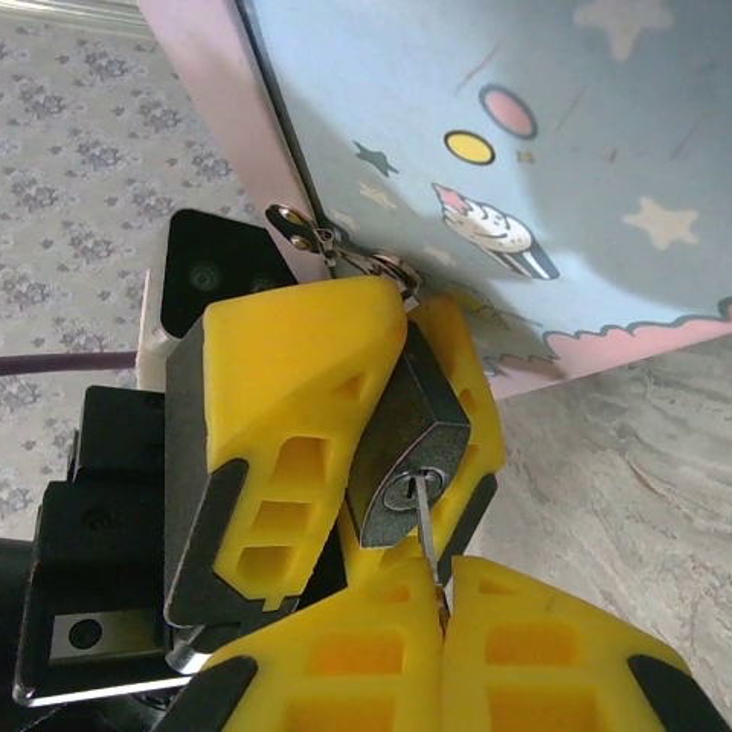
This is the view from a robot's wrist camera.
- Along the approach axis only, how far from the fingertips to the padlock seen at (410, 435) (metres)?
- 0.013 m.
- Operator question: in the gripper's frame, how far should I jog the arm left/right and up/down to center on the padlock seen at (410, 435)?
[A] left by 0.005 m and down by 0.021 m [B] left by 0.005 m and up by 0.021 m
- [B]
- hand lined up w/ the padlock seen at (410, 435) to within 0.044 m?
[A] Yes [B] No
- [A]
